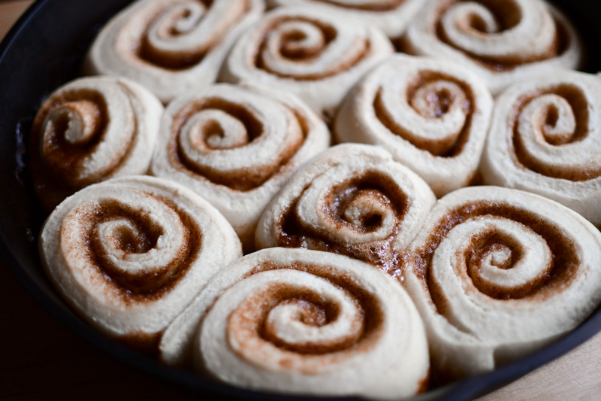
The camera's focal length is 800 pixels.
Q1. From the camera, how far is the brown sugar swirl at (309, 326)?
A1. Approximately 10.4 inches

